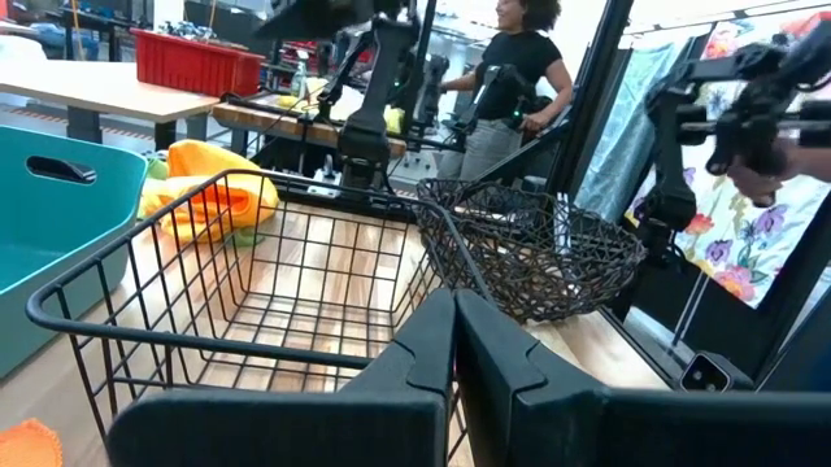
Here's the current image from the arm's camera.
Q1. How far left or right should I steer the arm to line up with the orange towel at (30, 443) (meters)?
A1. left: 0.21m

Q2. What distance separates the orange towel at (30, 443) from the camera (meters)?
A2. 0.21m

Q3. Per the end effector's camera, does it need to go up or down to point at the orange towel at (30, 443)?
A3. down

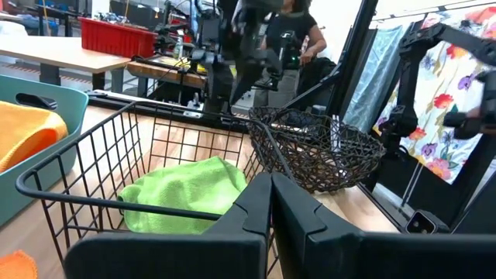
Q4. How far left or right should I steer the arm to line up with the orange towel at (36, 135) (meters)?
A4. left: 0.28m

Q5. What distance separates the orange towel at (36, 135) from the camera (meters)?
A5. 0.32m

